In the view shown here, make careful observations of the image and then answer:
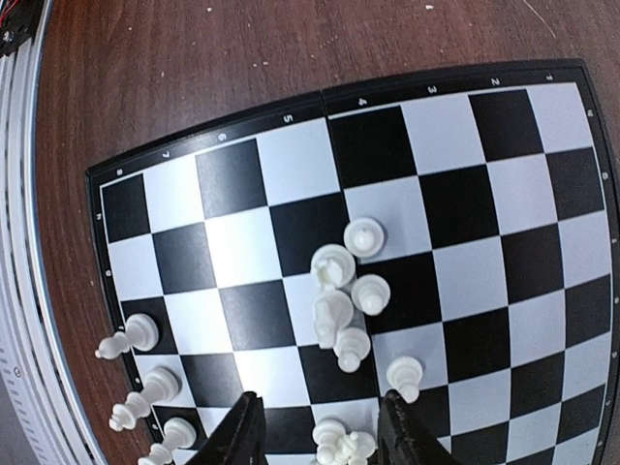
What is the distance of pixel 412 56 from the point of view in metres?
0.144

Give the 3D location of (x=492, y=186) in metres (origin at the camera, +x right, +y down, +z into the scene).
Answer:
(0.076, -0.019, 0.126)

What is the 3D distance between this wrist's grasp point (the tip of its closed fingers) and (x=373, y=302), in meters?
0.048

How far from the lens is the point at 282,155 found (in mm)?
139

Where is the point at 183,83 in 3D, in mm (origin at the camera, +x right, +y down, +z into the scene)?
(-74, -82, 163)

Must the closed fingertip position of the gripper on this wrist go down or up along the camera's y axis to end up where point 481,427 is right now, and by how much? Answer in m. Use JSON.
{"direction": "down", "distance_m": 0.044}

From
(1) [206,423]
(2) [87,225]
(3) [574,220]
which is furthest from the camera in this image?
(2) [87,225]

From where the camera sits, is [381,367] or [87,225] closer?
[381,367]

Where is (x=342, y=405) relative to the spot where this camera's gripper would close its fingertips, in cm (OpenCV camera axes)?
(1.1, 2.7, 4.6)

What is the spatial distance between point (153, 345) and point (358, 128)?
14.4cm

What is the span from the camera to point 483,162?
4.96 inches

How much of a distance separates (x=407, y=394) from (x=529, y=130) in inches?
4.89

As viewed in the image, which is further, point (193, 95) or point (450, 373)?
point (193, 95)

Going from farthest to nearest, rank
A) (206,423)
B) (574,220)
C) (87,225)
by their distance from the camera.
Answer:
(87,225), (206,423), (574,220)

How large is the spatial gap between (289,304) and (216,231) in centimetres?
4.6

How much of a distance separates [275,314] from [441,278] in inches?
2.88

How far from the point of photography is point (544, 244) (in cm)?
12.2

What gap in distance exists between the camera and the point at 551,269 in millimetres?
122

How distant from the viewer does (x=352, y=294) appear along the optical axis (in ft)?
0.435

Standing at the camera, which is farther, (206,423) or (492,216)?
(206,423)

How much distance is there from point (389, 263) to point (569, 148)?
10.3 cm

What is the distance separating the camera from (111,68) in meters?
0.171

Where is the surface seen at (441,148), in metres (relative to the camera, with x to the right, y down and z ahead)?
(0.053, -0.034, 0.129)

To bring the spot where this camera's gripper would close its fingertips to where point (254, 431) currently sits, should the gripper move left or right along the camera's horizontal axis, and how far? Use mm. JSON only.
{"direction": "left", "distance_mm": 19}

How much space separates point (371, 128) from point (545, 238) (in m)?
0.093

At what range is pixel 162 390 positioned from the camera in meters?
0.141

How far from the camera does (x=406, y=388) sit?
0.113 m
